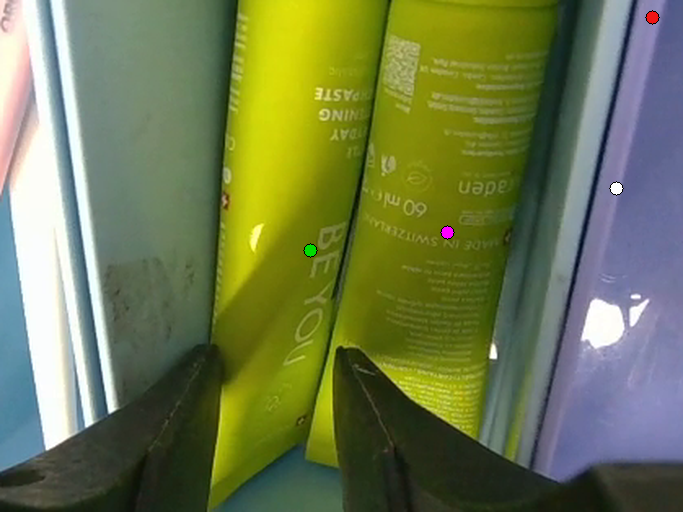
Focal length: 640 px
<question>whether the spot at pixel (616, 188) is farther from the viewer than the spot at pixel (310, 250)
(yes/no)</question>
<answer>No.</answer>
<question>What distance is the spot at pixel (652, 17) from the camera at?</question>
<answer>2.7 inches.</answer>
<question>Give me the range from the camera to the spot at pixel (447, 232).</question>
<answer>5.2 inches.</answer>
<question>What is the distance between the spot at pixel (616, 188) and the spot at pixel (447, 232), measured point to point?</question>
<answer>2.2 inches.</answer>
